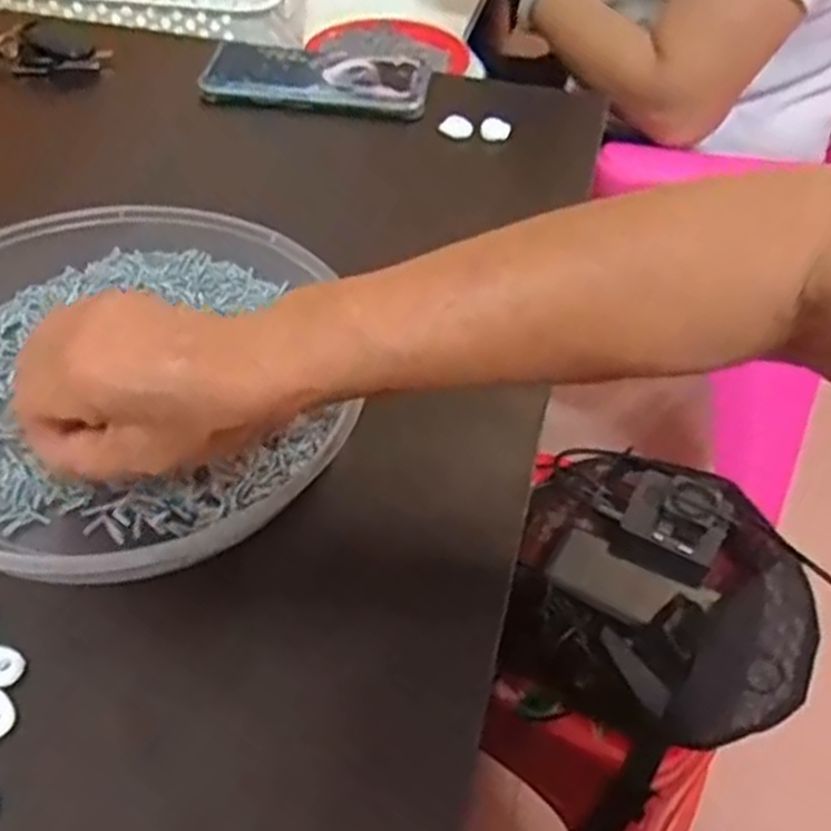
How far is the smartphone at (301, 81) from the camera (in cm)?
64.4
